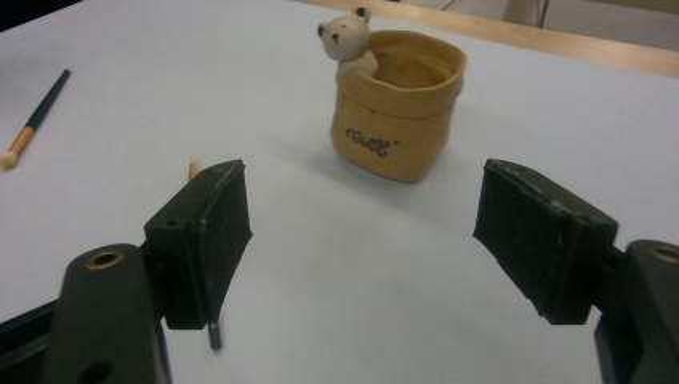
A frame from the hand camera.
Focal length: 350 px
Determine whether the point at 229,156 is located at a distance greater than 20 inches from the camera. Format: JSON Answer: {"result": false}
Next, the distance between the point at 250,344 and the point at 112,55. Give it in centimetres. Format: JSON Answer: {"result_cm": 39.5}
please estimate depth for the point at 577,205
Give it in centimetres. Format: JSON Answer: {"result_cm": 7.5}
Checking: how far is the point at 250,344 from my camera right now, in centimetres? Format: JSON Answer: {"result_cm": 18.1}
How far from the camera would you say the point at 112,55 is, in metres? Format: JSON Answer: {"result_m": 0.405}
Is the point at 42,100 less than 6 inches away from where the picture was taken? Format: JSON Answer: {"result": false}
